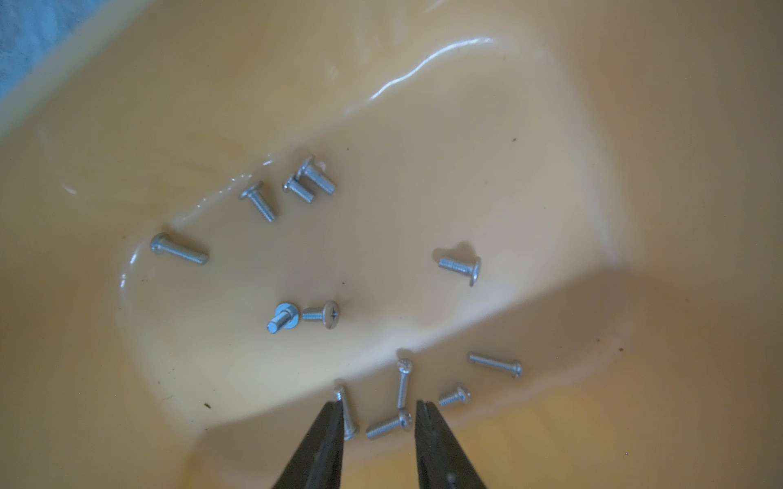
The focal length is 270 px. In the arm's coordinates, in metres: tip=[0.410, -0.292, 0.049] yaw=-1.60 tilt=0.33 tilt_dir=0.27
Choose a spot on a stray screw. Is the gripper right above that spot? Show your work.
Stray screw: at (251, 192)
Going straight down, the gripper lands at: (388, 366)
Offset right in the picture ≈ -0.056 m
Offset up in the picture ≈ 0.071 m
Picture right, in the arm's axes = (cos(yaw), sin(yaw)) = (cos(-1.60), sin(-1.60)) = (-0.029, -1.000)
Picture up, in the arm's axes = (-sin(yaw), cos(yaw)) = (1.000, -0.029)
Move = offset right · picture right + offset up · picture up = -0.056 · (-0.029, -1.000) + 0.071 · (1.000, -0.029) = (0.073, 0.054) m
New position = tip + move = (0.410, -0.292) + (0.073, 0.054) = (0.483, -0.238) m
Distance to move = √(0.073² + 0.054²) = 0.091 m
Lined up (within 0.02 m)? 0.091 ≥ 0.02, so no
